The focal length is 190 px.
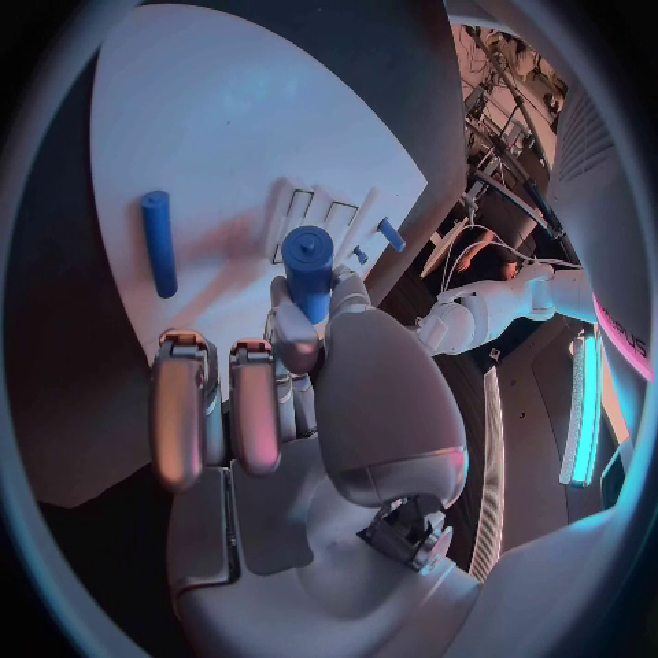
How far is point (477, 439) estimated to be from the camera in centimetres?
154.3

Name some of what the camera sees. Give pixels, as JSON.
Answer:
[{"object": "long blue peg", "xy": [158, 243]}]

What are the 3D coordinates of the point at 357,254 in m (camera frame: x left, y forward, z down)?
(-0.045, 0.241, -0.081)

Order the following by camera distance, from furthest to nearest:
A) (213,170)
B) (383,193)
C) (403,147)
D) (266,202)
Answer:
(383,193), (403,147), (266,202), (213,170)

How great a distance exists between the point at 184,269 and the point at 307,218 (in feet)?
0.307

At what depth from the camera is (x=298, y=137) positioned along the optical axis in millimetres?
91

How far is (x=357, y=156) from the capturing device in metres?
0.131

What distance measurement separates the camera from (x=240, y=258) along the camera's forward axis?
13.1 centimetres

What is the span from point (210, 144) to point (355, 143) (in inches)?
4.34

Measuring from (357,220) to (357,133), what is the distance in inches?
3.48

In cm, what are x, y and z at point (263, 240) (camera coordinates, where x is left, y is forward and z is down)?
(4.8, 13.5, -5.6)

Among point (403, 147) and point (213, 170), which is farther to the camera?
point (403, 147)

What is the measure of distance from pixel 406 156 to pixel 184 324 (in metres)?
0.272

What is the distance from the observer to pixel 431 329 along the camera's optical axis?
0.313 metres

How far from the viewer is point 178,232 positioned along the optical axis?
0.081 metres

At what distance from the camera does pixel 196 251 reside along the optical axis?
98mm

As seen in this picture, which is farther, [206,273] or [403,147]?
[403,147]

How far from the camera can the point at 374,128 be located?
4.62 inches
